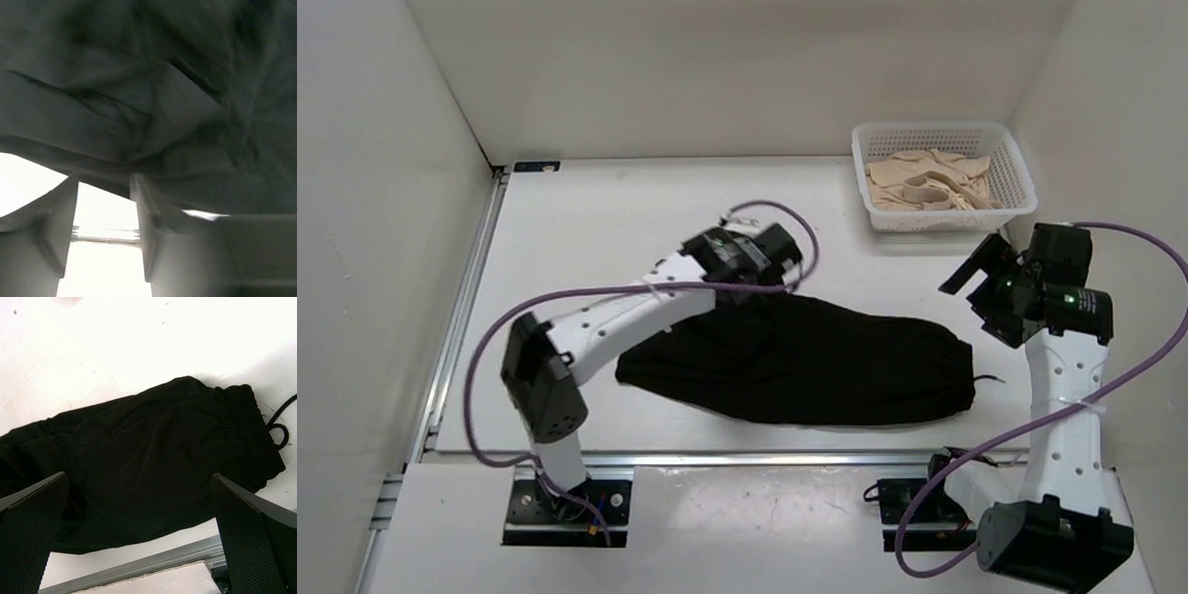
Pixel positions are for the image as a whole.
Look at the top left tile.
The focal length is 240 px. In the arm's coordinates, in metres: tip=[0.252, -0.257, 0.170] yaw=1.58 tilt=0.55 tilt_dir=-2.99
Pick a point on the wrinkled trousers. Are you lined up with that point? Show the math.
Wrinkled trousers: at (106, 93)
Spot straight below the gripper: (121, 126)
Gap right in the image: about -0.017 m
Gap up in the image: about 0.036 m
Image right, in the arm's axes = (cos(yaw), sin(yaw)) = (cos(1.58), sin(1.58)) = (-0.009, 1.000)
Image up, in the arm's axes = (-sin(yaw), cos(yaw)) = (-1.000, -0.009)
Move = gap right * image right + gap up * image up = -0.017 * (-0.009, 1.000) + 0.036 * (-1.000, -0.009) = (-0.036, -0.017) m
Goal = tip + move = (0.252, -0.257) + (-0.036, -0.017) = (0.216, -0.274) m
Length of the move = sqrt((-0.036)^2 + (-0.017)^2) = 0.040 m
Lined up (within 0.02 m)? 0.040 >= 0.02, so no
